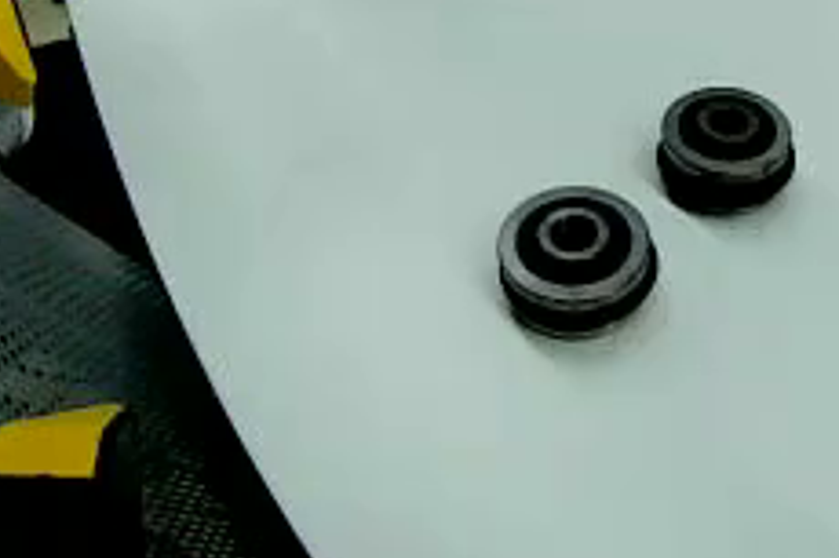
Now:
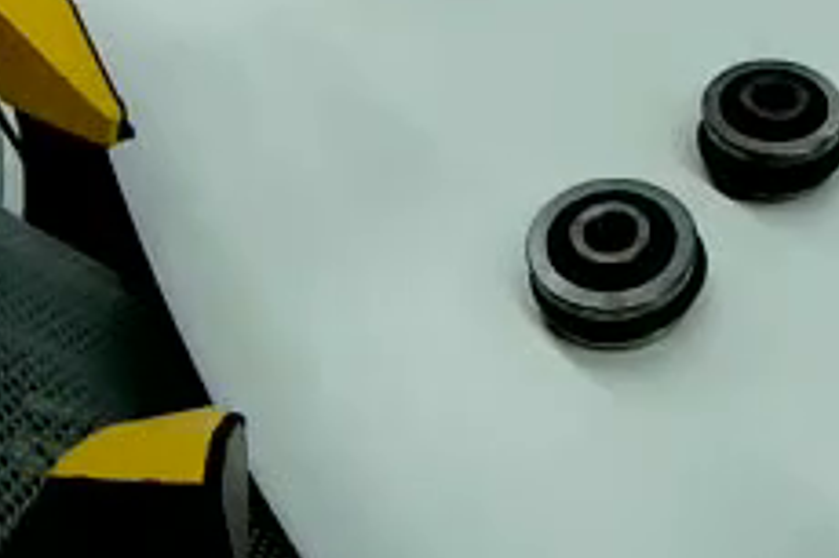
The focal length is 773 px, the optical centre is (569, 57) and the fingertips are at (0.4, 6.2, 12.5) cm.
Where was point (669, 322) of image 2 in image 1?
[622, 316]
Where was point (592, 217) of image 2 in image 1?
[557, 219]
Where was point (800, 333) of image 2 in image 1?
[744, 333]
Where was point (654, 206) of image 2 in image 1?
[613, 212]
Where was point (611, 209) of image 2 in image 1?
[574, 213]
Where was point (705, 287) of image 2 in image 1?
[656, 287]
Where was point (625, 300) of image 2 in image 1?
[584, 294]
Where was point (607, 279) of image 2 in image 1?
[569, 274]
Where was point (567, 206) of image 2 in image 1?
[535, 209]
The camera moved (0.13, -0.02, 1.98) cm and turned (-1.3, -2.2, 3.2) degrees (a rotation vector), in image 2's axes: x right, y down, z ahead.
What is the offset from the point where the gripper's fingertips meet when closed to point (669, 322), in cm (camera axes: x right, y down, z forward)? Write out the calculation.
In image 1: (622, 316)
Lens distortion: small
Corrected for the turn = (622, 316) rotated by (1.3, 2.2, -3.2) degrees = (665, 293)
Parallax in y = 293 - 322 = -29 px
Pixels from centre = 293 - 57 = 236 px
Depth = (focal length * move down - pixels from centre * move ahead) / parallax = (773 * (-0.02) - 236 * 1.98) / (-29) = (-15.46 - 467.28) / (-29) = -482.74 / (-29) = 16.6 cm
Right of the camera ~ 2.3 cm
Down from the camera ~ 6.0 cm
Offset = (right, down, depth) - fingertips = (2.3, 6.0, 16.6) - (0.4, 6.2, 12.5) = (1.9, -0.2, 4.1) cm
Between the fingers? no
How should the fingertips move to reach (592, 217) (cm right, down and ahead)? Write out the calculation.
In image 1: (557, 219)
Lens distortion: too large to triangulate
Estimated depth ~ 18.5 cm
Right of the camera = (x - centre x) * depth / focal length = (592 - 569) * 18.5 / 773 = 0.6 cm
Down from the camera = (y - centre y) * depth / focal length = (217 - 57) * 18.5 / 773 = 3.8 cm
Offset = (right, down, depth) - fingertips = (0.6, 3.8, 18.5) - (0.4, 6.2, 12.5) = (0.2, -2.4, 6.0) cm
Between the fingers? no
